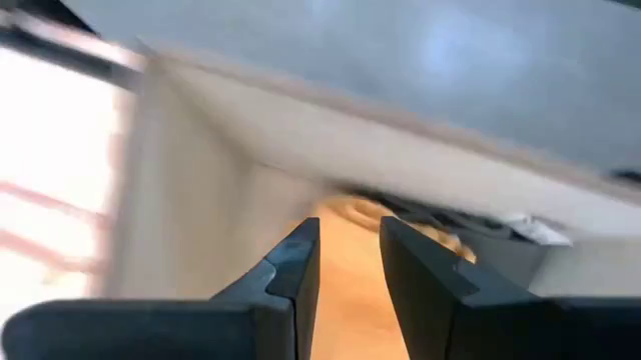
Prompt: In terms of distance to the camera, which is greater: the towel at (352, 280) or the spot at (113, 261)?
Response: The towel at (352, 280)

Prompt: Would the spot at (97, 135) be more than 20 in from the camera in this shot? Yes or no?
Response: No

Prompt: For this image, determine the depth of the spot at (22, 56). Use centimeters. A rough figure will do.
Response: Approx. 36 cm

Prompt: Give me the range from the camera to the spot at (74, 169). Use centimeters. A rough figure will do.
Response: Approx. 34 cm

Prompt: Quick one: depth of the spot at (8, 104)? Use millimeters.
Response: Approx. 355 mm

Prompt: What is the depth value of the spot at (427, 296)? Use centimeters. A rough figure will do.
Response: Approx. 7 cm

